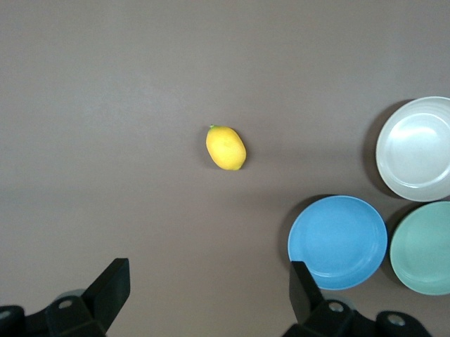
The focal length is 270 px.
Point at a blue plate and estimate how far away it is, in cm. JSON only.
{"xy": [338, 235], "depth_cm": 55.3}
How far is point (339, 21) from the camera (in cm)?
49.4
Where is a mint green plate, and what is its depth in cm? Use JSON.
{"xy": [420, 240], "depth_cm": 55.3}
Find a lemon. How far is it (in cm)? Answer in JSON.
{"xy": [226, 147], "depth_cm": 47.3}
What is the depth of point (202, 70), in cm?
50.6
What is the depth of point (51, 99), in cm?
51.4
